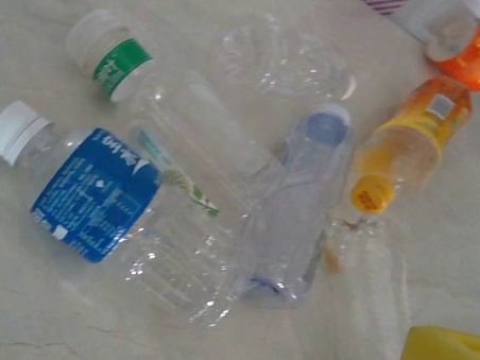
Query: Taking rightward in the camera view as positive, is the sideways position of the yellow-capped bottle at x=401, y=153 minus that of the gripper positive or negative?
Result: Positive.
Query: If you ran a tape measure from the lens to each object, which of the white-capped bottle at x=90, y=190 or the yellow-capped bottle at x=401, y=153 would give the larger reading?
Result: The yellow-capped bottle.
